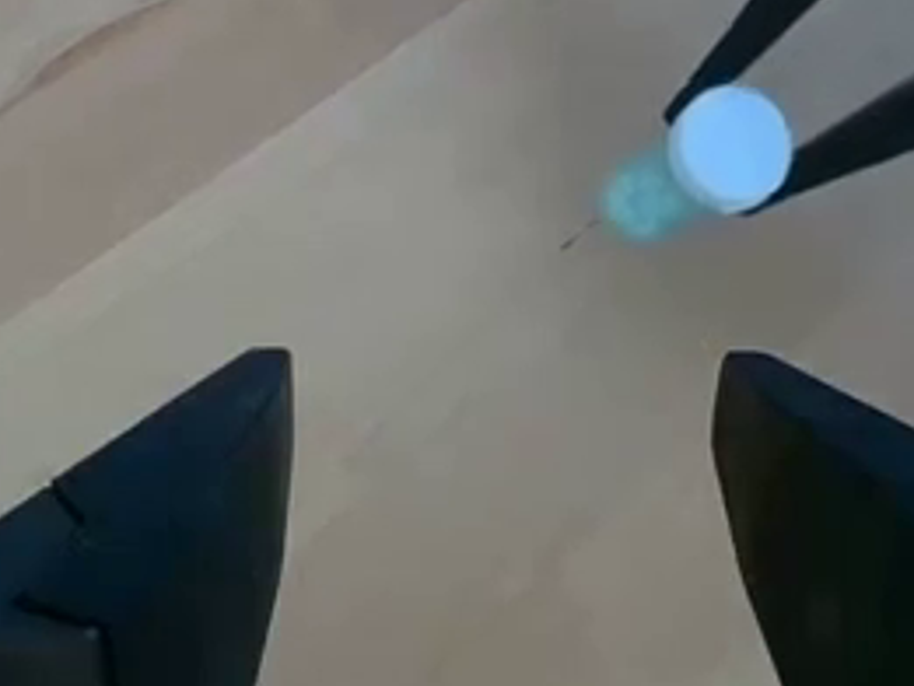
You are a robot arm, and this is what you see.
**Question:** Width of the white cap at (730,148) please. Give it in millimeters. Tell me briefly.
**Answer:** Width-wise, the white cap at (730,148) comes in at 28 millimeters.

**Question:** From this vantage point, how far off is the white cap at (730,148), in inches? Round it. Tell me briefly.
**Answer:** The distance from the camera to the white cap at (730,148) is 10 inches.

